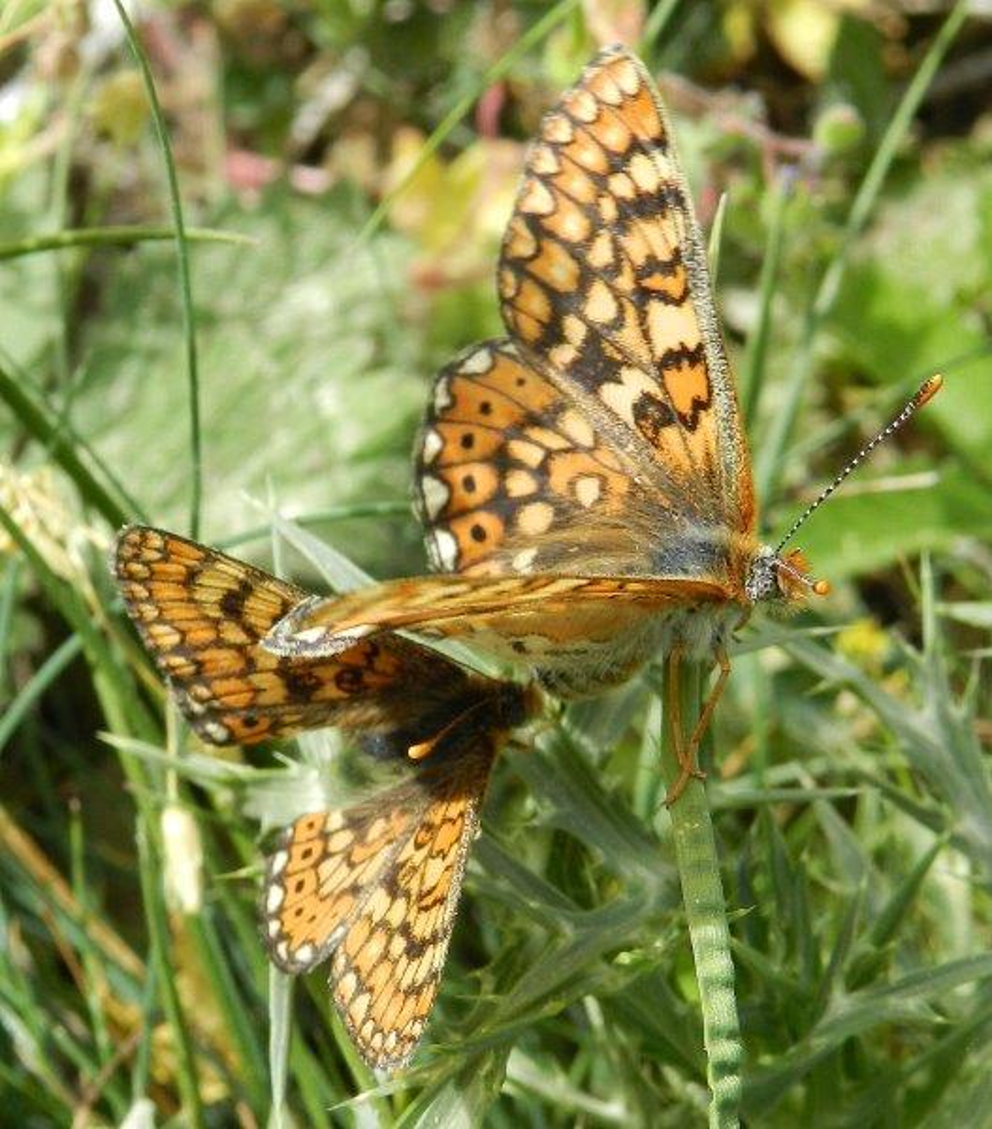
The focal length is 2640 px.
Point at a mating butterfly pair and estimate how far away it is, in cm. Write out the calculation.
Pixel: (522, 552)
Edges: (281, 966), (665, 123)
Apparent span = √((665 - 281)² + (966 - 123)²) = 926 px
Real span ≈ 4.1 cm
Distance = focal length × real span / apparent span = 2640 × 4.1 / 926 = 11.7 cm
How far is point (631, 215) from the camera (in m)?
0.125
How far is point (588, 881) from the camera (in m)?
0.116
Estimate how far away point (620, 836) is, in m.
0.114
